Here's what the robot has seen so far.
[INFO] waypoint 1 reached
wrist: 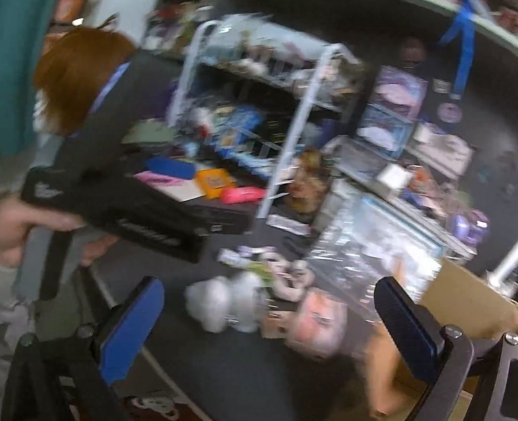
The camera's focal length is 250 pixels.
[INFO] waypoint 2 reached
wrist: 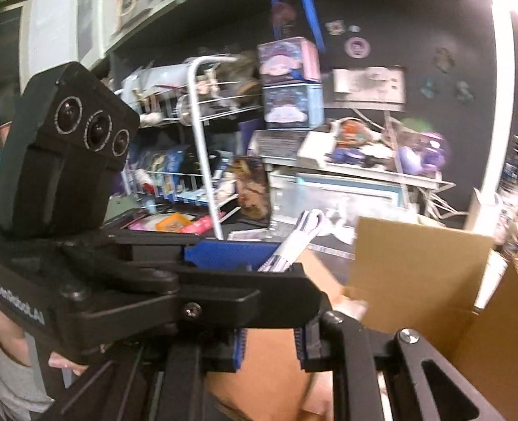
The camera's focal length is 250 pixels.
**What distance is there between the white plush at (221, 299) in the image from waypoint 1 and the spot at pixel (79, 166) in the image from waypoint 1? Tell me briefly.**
About 19.1 centimetres, straight-line.

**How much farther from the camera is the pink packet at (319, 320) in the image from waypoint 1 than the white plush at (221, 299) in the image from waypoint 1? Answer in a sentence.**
The pink packet at (319, 320) in the image from waypoint 1 is 6.4 centimetres farther back.

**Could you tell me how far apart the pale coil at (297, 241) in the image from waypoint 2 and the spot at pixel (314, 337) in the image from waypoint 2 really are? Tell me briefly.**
~6.6 centimetres

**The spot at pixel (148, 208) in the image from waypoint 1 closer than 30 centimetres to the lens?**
Yes

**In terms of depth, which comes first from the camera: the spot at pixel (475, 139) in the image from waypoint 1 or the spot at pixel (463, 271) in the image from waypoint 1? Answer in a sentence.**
That would be the spot at pixel (463, 271) in the image from waypoint 1.

